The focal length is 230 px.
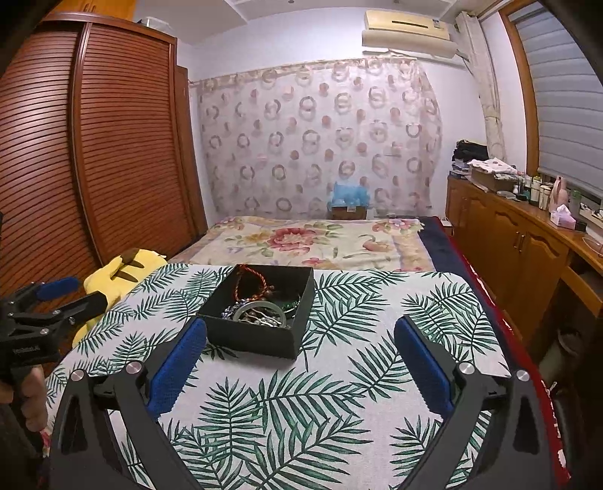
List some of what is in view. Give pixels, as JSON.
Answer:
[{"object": "wooden wardrobe", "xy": [94, 151]}]

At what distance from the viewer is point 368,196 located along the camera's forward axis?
2030 mm

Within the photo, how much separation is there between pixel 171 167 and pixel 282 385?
1.364 metres

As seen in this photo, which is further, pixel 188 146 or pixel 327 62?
pixel 188 146

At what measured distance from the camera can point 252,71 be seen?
1671 mm

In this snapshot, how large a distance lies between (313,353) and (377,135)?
6.743 ft

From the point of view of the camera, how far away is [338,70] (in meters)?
1.577

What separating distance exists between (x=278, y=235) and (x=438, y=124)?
1.772 metres

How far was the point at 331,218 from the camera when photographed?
2199mm

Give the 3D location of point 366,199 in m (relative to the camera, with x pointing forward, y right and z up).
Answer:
(1.988, 0.597, 0.489)

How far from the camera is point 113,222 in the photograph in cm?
78.0

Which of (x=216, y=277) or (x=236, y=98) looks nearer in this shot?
(x=216, y=277)

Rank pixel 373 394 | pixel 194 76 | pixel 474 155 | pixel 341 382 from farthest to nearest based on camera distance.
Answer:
pixel 194 76
pixel 474 155
pixel 341 382
pixel 373 394

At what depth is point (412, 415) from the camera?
0.172m

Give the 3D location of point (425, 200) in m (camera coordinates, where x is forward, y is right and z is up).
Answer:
(1.935, 1.189, 0.510)

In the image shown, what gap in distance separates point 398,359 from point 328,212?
2.032 metres

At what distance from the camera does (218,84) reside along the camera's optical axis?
1.760 meters

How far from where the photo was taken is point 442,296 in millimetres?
325
